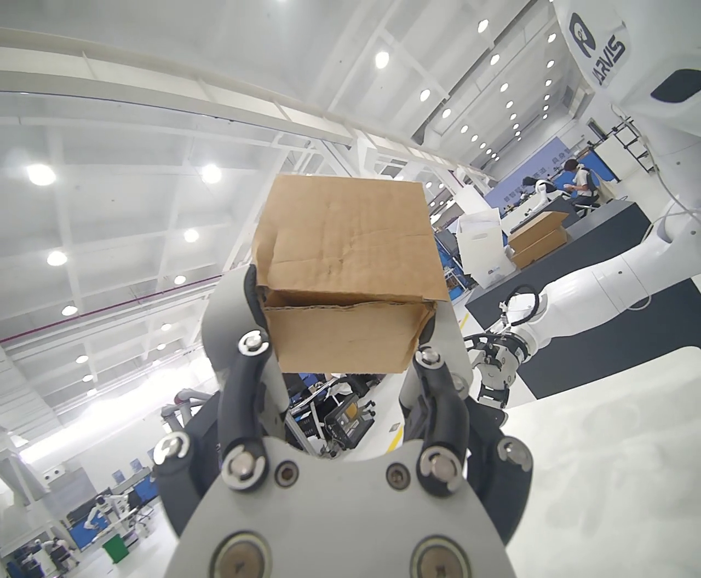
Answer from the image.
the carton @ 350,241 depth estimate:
113mm.
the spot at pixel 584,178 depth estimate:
4095mm.
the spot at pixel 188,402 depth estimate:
3086mm.
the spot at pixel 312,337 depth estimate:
120mm.
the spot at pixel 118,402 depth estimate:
5992mm.
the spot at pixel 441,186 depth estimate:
7069mm.
